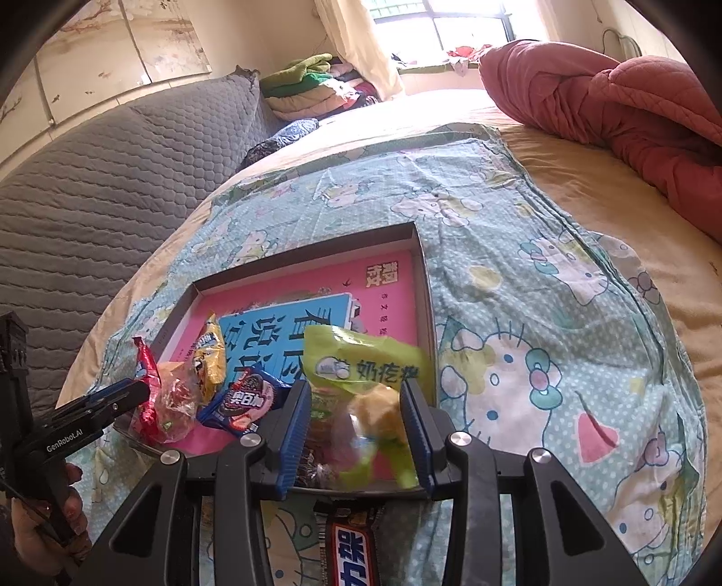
Prompt: How far back from the lens is the dark chocolate bar at <352, 550> (m)? A rough figure will do.
Response: around 0.10 m

Prompt: Tell me the distance between the point at <479, 406> and the point at <388, 275>. Use m. A rough figure will do.
Response: around 0.14 m

Prompt: How far back from the lens is the green packet at <361, 360> (m)? A rough figure will do.
Response: around 0.14 m

Prompt: How distant is the green packet at <361, 360> from the dark chocolate bar at <352, 550> (m)? A rough figure will do.
Response: around 0.10 m

Prompt: I need to know which of the point at <325, 214> and the point at <388, 275> is farther from the camera.
Response: the point at <325, 214>

Prompt: Kindly provide the distance between the point at <325, 214> and the point at <417, 365>. Use m. A rough figure will do.
Response: around 0.31 m

